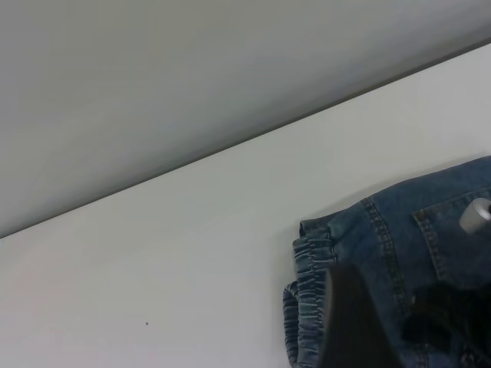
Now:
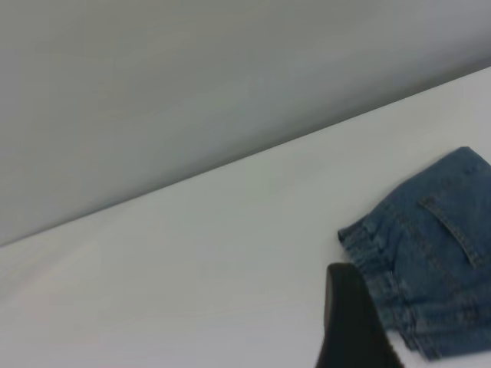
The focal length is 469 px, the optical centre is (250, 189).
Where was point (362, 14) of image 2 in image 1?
out of view
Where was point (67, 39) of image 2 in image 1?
out of view
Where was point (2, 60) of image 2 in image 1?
out of view
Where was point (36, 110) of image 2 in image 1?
out of view
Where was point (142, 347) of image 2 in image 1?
out of view
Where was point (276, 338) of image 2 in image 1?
out of view
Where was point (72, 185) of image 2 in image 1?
out of view
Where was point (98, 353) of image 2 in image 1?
out of view
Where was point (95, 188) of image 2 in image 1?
out of view
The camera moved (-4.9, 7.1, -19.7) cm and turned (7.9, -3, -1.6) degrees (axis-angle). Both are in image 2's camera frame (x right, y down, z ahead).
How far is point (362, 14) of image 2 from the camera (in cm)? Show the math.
Same point in image 1: out of view, so can't triangulate
Depth ≈ 44.4 cm
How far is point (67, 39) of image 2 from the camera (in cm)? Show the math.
Same point in image 1: out of view, so can't triangulate
Depth ≈ 37.4 cm
